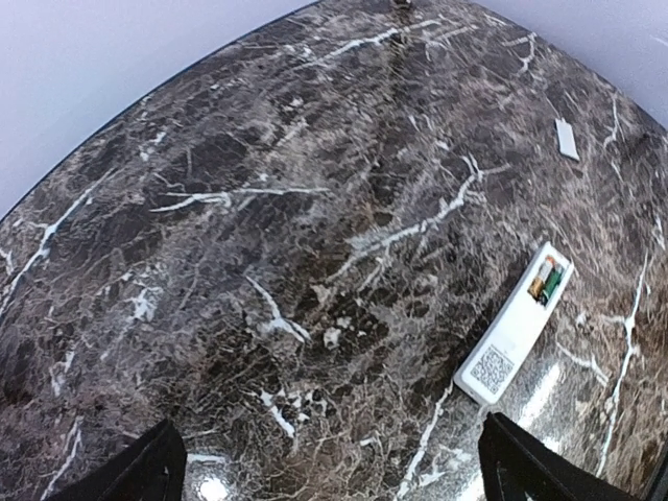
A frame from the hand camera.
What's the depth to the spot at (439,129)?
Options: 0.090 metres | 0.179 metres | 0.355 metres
0.355 metres
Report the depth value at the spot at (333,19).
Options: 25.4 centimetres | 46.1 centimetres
46.1 centimetres
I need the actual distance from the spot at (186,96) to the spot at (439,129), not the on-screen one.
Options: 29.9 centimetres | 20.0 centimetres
29.9 centimetres
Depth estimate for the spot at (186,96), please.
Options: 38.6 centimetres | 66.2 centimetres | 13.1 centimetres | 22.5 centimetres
38.6 centimetres
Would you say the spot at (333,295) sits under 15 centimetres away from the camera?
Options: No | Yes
No
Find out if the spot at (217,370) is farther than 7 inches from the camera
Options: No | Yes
Yes
